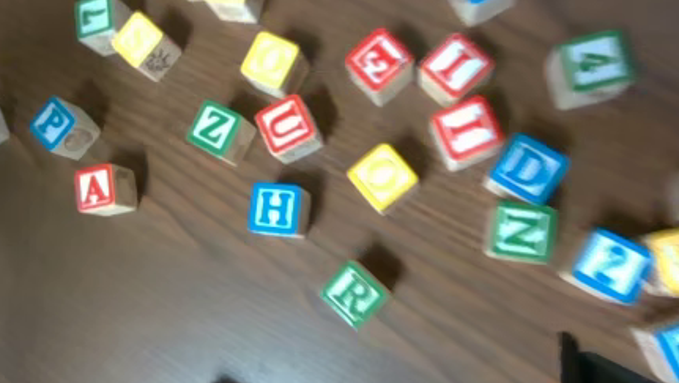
Please tell me the depth of point (259, 281) as seen from the camera. Give it in inches. Leave out the unit. 13.2
What's the camera's distance to point (227, 153), in inches? Leave out the unit. 12.9
If I drew a straight line from point (227, 153) to point (48, 241), how long would it be, in inches? Leave out the unit. 6.6
which is nearer, point (311, 159) or point (634, 254) point (634, 254)
Along the viewing direction, how far away is point (48, 241), in inches? Leave out the unit. 14.5
how far is point (259, 281) from point (311, 159) in real life
Give it in inches. Leave out the unit. 3.5
